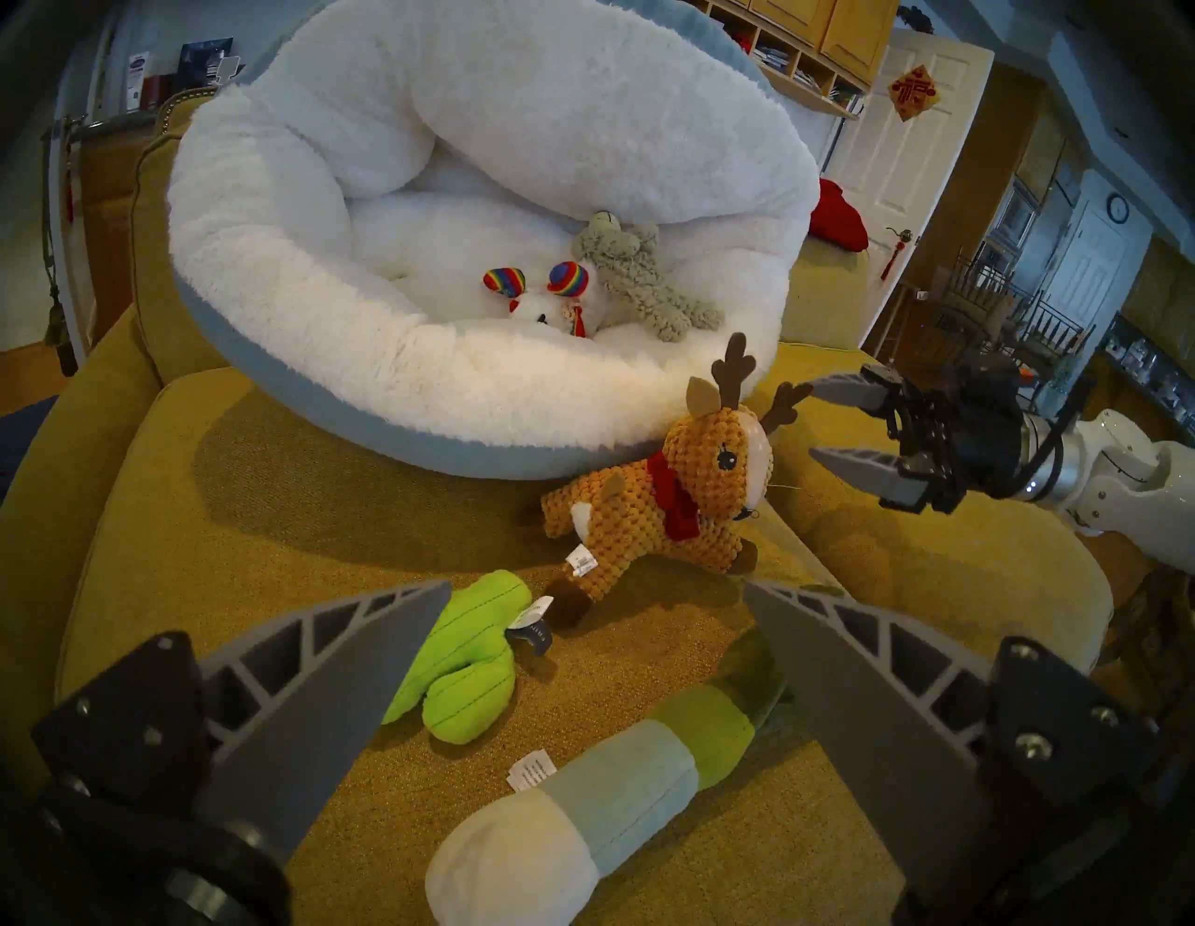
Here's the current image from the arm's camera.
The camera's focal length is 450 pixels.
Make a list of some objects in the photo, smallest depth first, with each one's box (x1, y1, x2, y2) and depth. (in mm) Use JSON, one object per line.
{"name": "cylindrical green white plush", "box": [426, 627, 784, 926], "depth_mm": 136}
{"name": "green cactus plush toy", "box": [382, 570, 532, 745], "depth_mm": 205}
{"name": "orange reindeer plush toy", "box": [536, 333, 811, 627], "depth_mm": 259}
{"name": "yellow couch", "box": [0, 97, 1111, 926], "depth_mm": 273}
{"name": "white pet bed", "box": [169, 0, 818, 478], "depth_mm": 328}
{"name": "gray-green plush toy", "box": [573, 211, 724, 342], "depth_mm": 356}
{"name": "white rainbow-eared plush toy", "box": [483, 261, 601, 337], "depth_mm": 361}
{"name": "red cushion", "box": [809, 178, 868, 253], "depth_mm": 788}
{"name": "red door decoration", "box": [888, 65, 941, 121], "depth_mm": 1823}
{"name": "white door", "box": [825, 28, 994, 346], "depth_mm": 2063}
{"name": "wooden chair", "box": [922, 255, 1022, 363], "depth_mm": 2525}

